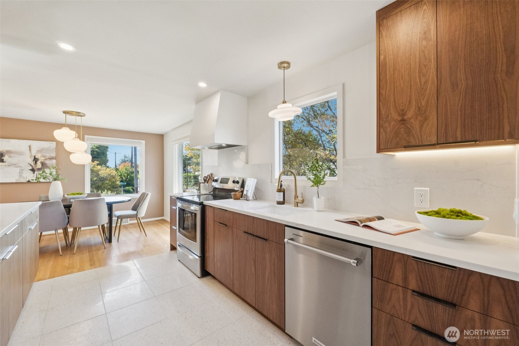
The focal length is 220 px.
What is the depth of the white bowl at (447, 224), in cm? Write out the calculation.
Edge pixels: (415, 215), (486, 225)
True size ~ 37.8 cm
Apparent size = sqrt((486 - 415)**2 + (225 - 215)**2) = 72 px
Depth = focal length * true size / apparent size = 220 * 37.8 / 72 = 115.5 cm
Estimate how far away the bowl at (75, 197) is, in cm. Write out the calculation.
Edge pixels: (64, 196), (86, 195)
True size ~ 38.7 cm
Apparent size = sqrt((86 - 64)**2 + (196 - 195)**2) = 22 px
Depth = focal length * true size / apparent size = 220 * 38.7 / 22 = 387.0 cm
